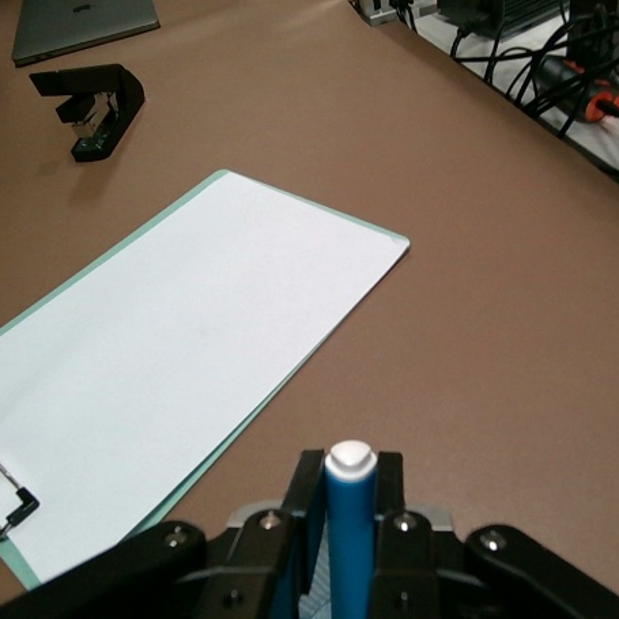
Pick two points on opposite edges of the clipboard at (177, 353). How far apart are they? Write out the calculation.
Actual size ≈ 28.3 cm
Edge pixels: (13, 472), (360, 221)
Size in pixels = sqrt((360 - 13)^2 + (472 - 221)^2) = 428 px
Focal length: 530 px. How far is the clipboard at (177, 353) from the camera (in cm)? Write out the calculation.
Distance from the camera = focal length * actual size / size in pixels = 530 * 28.3 / 428 = 35.0 cm
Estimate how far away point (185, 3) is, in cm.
85.9
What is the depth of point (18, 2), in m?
0.980
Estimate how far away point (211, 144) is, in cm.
53.9
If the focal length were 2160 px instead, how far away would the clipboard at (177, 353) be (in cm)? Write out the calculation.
Distance from the camera = focal length * actual size / size in pixels = 2160 * 28.3 / 428 = 142.8 cm
